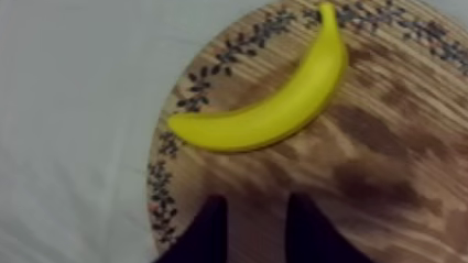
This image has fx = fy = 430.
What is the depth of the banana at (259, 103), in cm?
34.1
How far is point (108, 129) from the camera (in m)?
0.404
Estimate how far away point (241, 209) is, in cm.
35.3
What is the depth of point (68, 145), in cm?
41.8
